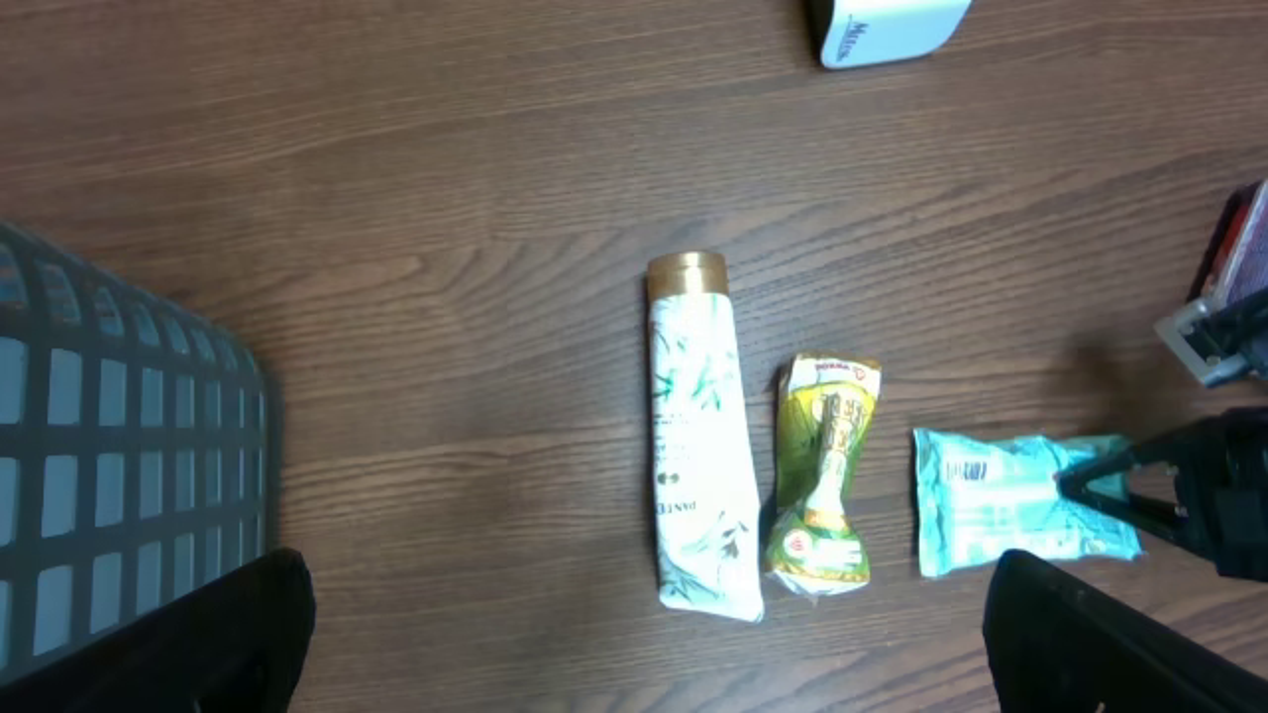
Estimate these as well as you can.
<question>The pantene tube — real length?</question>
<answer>It comes to about 20.4 cm.</answer>
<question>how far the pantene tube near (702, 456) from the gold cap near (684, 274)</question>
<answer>approx 10.5 cm</answer>
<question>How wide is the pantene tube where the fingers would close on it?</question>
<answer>About 5.5 cm, judging by the image.</answer>
